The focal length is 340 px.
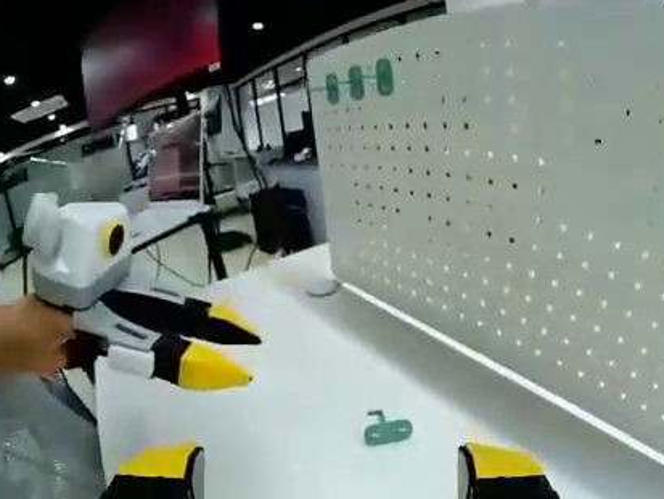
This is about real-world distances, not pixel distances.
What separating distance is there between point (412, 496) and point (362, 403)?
0.393 ft

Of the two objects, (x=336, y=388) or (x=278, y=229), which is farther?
(x=278, y=229)

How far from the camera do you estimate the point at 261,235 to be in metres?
2.949

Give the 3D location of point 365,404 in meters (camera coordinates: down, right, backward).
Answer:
(0.157, 0.035, -0.318)

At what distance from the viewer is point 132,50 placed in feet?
2.081

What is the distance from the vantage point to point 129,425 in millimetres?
301

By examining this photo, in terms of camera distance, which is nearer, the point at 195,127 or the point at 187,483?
the point at 187,483

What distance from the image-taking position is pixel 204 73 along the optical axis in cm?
58.7

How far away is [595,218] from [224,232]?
12.204 feet

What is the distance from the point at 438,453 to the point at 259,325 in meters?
0.316

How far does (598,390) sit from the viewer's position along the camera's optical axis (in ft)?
0.737

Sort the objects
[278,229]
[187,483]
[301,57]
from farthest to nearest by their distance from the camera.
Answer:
1. [301,57]
2. [278,229]
3. [187,483]

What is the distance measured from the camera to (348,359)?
0.391m

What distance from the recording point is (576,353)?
0.801ft

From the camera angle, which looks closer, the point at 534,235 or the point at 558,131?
the point at 558,131

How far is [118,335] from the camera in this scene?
18.7 centimetres

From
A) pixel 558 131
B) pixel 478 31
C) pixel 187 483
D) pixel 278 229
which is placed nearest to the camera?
pixel 187 483

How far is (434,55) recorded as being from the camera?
288 millimetres

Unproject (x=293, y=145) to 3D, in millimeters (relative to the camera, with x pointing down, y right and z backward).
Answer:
(-943, -343, -2963)

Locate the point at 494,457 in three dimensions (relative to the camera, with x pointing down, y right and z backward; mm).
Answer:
(61, 50, -79)

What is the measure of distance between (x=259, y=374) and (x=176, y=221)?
513 millimetres

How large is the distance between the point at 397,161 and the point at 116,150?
19.879 feet

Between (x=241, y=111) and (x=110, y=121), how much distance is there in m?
5.713
